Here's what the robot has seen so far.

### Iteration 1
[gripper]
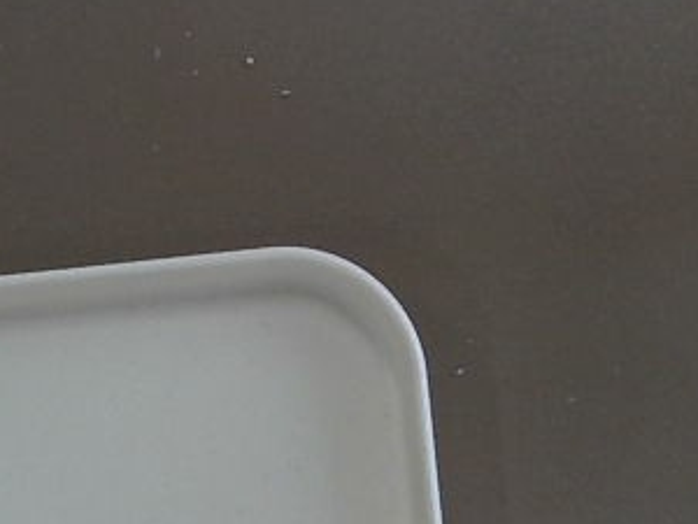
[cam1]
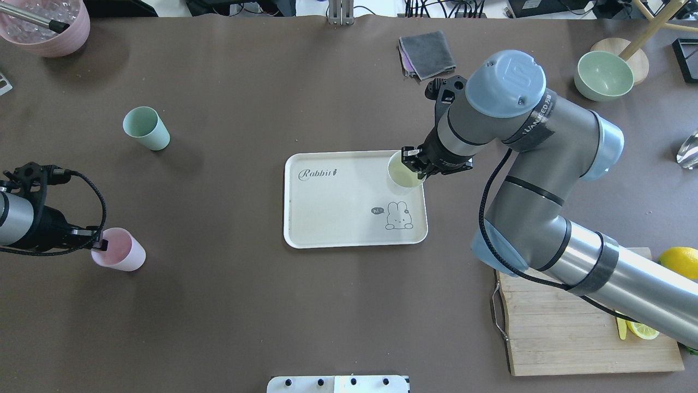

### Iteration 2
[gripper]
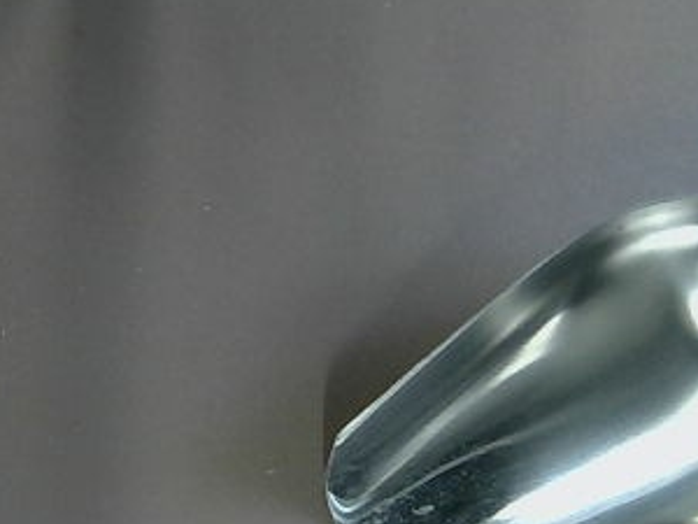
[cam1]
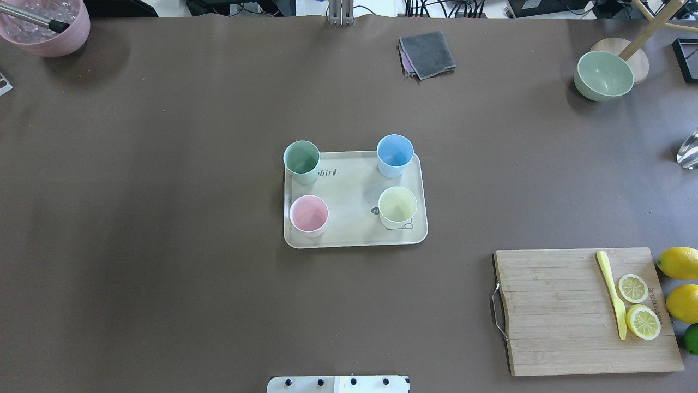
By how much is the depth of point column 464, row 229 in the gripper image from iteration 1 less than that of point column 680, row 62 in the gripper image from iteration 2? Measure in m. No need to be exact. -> 0.04m.
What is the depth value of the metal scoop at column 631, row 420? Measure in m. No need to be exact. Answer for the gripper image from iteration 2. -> About 0.29m.
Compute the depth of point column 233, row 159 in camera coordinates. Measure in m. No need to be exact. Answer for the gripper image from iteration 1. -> About 0.28m.
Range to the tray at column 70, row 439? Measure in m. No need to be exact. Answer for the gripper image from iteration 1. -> About 0.27m.
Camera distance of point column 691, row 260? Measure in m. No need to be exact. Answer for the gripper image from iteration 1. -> About 0.28m.
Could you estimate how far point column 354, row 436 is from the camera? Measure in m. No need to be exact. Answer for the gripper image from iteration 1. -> About 0.27m.
